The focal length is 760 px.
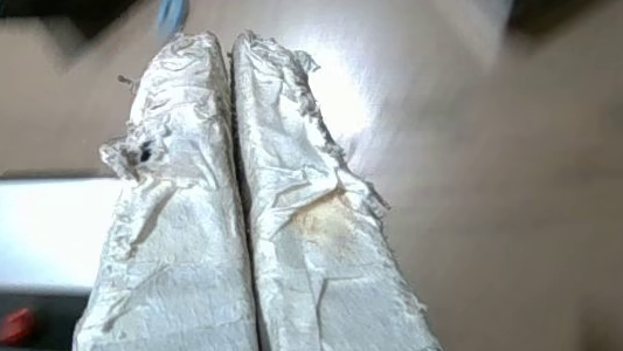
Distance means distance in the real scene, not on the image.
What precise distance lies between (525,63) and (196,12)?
14.00 inches

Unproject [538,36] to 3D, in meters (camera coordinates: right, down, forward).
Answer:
(0.220, -0.140, 0.799)

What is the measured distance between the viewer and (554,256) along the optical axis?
792 millimetres

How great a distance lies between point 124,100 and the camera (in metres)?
0.868

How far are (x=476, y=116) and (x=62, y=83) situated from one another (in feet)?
1.564

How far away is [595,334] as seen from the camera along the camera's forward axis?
0.785m

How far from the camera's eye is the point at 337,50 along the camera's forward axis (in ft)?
2.724

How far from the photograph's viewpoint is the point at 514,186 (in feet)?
2.625

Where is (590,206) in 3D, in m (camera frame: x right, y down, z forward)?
(0.259, 0.027, 0.789)

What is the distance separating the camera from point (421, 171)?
81.5 centimetres

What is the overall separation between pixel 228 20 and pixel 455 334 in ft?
1.338

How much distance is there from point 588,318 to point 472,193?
0.153 metres

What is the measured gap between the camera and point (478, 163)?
0.806 meters

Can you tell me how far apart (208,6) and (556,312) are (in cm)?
47.9

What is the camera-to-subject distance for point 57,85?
884 mm

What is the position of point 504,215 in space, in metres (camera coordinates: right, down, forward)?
(0.183, 0.038, 0.801)

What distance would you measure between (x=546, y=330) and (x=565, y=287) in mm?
45

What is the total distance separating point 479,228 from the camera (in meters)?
0.804
